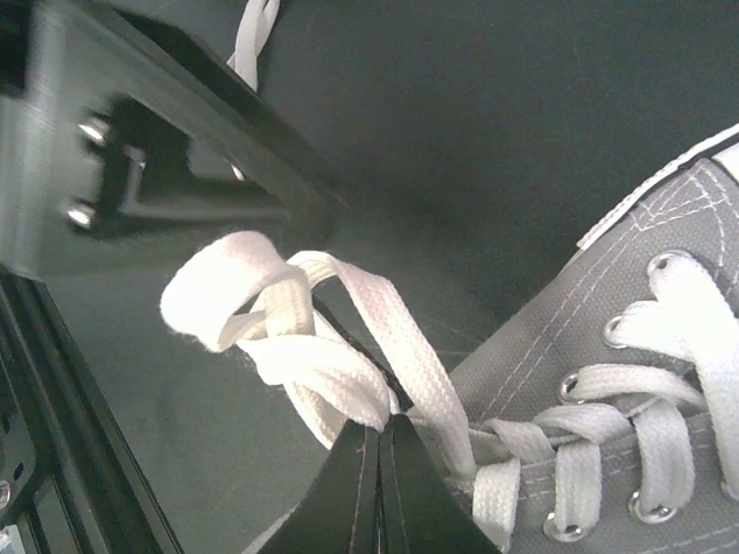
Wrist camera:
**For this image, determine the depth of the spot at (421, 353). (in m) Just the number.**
0.090

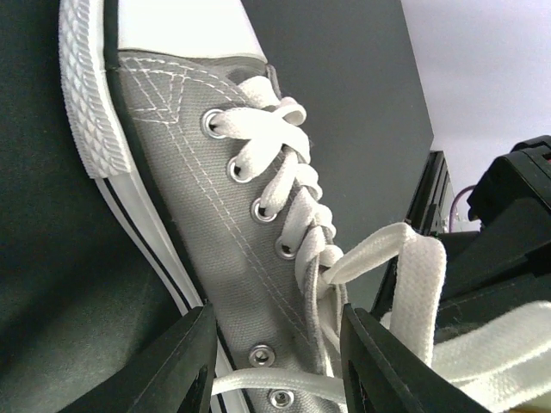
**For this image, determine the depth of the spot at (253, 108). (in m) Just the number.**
0.104

